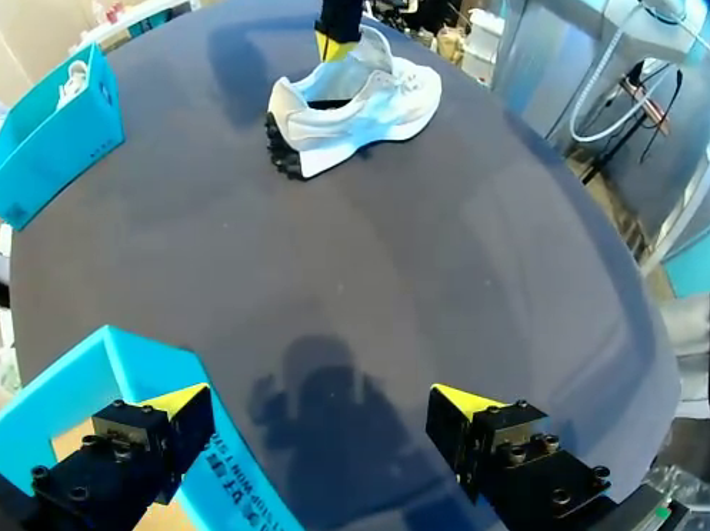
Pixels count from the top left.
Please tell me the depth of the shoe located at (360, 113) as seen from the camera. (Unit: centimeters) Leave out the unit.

31.5

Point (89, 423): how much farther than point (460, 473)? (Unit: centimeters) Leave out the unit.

13.8

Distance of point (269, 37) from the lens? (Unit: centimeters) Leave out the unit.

52.2

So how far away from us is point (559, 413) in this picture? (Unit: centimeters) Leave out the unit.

27.7

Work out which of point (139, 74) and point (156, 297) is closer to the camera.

point (156, 297)

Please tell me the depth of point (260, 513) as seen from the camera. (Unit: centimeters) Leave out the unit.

17.2

